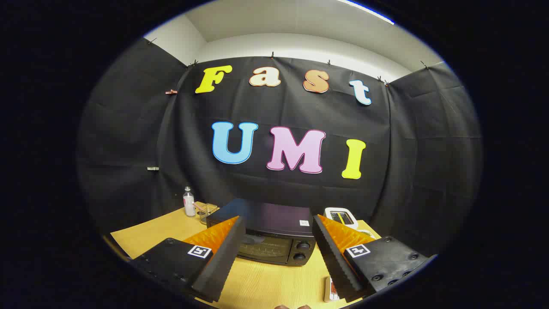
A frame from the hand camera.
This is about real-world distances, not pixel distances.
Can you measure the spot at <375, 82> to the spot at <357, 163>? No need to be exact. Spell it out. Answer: one thousand five millimetres
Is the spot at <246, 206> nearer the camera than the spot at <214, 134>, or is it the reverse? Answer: the spot at <246, 206>
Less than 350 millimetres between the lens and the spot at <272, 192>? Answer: nope
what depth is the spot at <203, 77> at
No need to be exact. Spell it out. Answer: eight hundred forty-nine millimetres
